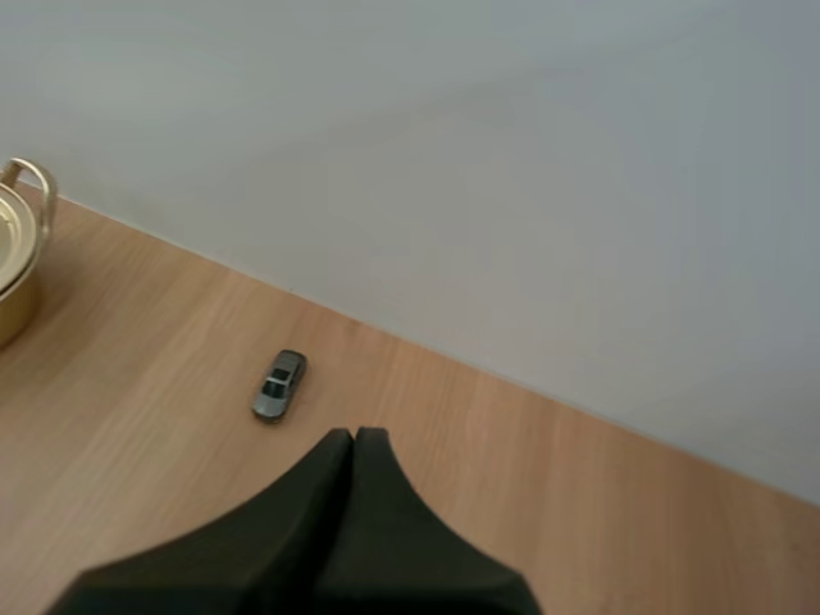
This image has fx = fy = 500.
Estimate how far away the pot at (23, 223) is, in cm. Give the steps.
True size ≈ 13.0 cm
Opposite edges: (28, 162), (28, 323)
Size in pixels = 323 - 162 = 161 px
Depth = focal length * true size / size in pixels = 500 * 13.0 / 161 = 40.4 cm
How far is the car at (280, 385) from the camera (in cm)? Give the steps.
True size ≈ 6.3 cm
Opposite edges: (263, 420), (297, 353)
Size in pixels = sqrt((297 - 263)^2 + (420 - 353)^2) = 75 px
Depth = focal length * true size / size in pixels = 500 * 6.3 / 75 = 42.0 cm
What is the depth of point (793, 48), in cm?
23.8
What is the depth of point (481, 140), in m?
0.317
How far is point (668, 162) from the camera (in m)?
0.292
